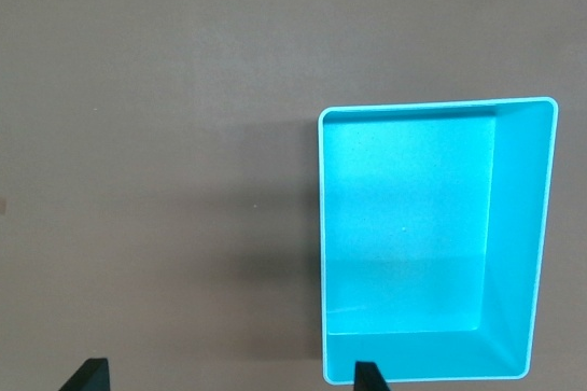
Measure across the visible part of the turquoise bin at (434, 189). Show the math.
Actual size ≈ 25.2 cm
Edge pixels: (321, 243), (543, 238)
Apparent size = √((543 - 321)² + (243 - 238)²) = 222 px
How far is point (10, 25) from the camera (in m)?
0.508
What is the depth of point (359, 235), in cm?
55.5
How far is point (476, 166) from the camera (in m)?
0.530
